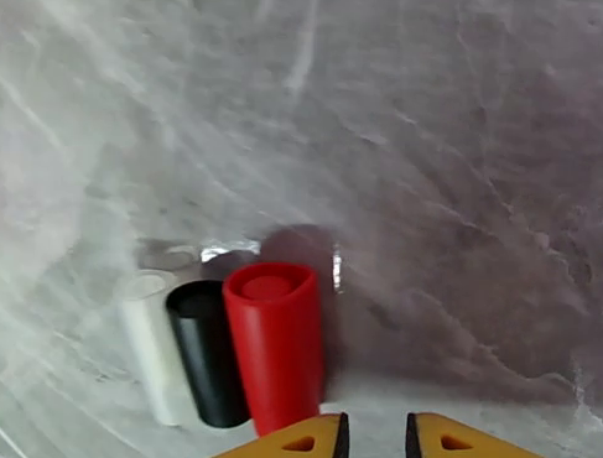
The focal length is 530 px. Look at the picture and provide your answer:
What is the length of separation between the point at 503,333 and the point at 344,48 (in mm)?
61

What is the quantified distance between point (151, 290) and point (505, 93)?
8.2cm

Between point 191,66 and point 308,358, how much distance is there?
61 millimetres

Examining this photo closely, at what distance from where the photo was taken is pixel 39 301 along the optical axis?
14.4 cm

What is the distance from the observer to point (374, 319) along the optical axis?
10.3 cm

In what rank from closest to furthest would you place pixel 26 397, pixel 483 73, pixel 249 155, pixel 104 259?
pixel 483 73 → pixel 249 155 → pixel 104 259 → pixel 26 397

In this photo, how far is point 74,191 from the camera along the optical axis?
0.395ft

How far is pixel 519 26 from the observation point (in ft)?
0.242

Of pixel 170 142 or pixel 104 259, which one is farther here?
pixel 104 259

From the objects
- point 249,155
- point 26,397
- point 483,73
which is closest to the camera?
point 483,73

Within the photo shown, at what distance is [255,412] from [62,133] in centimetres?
7.8

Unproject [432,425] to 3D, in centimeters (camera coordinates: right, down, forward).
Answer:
(2.1, 3.4, 8.3)

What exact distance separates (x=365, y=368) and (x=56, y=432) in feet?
0.465

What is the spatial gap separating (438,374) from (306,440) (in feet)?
0.115

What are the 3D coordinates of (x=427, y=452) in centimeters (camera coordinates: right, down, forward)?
(1.9, 3.6, 7.5)

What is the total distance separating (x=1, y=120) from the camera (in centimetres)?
12.3

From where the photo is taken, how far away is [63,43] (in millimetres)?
106

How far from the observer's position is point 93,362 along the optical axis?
0.474 ft

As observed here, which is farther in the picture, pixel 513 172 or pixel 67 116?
pixel 67 116

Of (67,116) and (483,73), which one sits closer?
(483,73)

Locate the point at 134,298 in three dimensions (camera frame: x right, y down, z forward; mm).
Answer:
(-37, 16, 111)

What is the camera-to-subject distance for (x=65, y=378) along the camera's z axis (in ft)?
0.511

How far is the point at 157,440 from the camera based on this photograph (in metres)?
0.149
